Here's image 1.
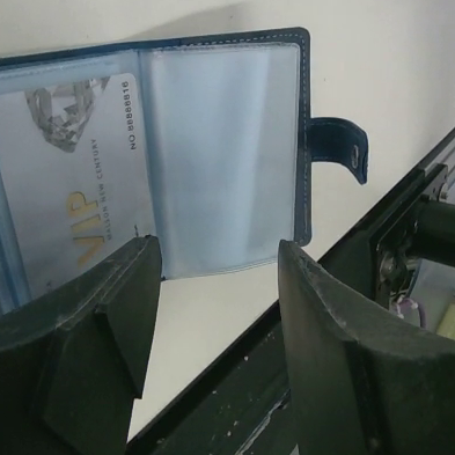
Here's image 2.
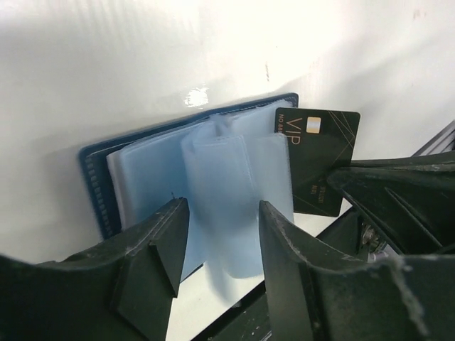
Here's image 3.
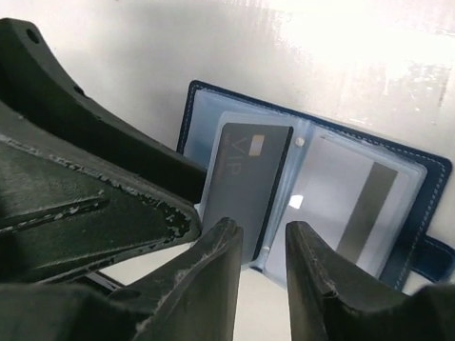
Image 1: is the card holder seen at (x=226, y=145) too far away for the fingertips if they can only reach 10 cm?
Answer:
nope
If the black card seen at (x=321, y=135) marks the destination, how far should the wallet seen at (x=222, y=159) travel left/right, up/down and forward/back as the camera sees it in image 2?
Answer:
right: 6.6 cm / up: 1.8 cm / forward: 3.8 cm
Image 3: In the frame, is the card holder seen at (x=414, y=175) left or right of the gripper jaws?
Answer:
right
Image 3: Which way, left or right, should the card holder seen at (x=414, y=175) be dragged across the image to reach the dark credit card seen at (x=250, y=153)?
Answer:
left
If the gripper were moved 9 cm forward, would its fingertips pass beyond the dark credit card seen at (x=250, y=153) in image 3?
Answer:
yep
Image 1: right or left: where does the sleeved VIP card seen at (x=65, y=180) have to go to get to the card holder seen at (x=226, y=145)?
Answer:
right
